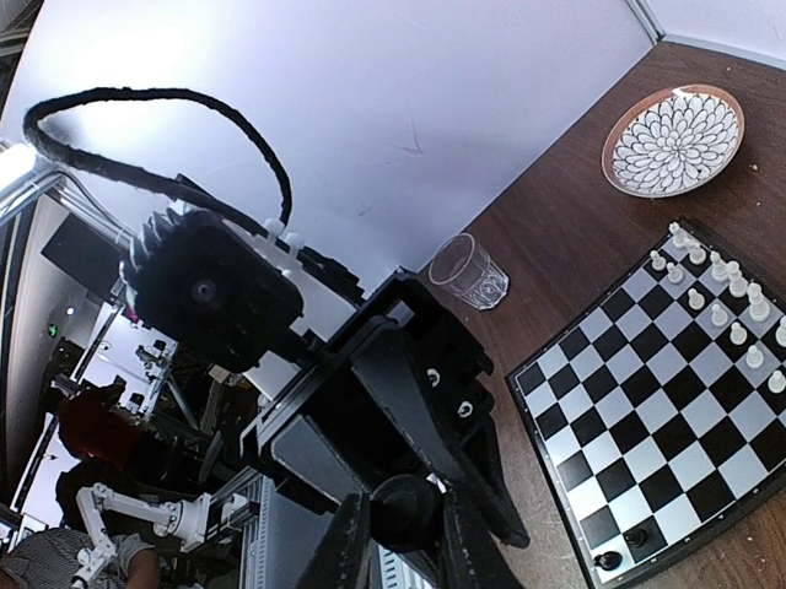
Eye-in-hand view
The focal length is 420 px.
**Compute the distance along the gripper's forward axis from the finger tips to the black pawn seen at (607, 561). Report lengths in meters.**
The black pawn seen at (607, 561) is 0.089 meters ahead.

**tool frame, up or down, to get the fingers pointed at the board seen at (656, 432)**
In the gripper frame, pointing straight at the board seen at (656, 432) requires the gripper to move down.

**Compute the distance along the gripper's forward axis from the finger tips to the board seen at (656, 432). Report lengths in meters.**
The board seen at (656, 432) is 0.164 meters ahead.

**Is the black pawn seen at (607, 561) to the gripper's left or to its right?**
It's right for the black pawn seen at (607, 561).

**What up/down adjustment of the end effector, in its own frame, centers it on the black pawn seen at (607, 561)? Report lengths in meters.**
For the arm to point straight at the black pawn seen at (607, 561), its up/down shift in the end effector's frame is 0.218 meters down.

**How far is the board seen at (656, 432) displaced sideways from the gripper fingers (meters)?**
For the board seen at (656, 432): 0.220 meters to the right.

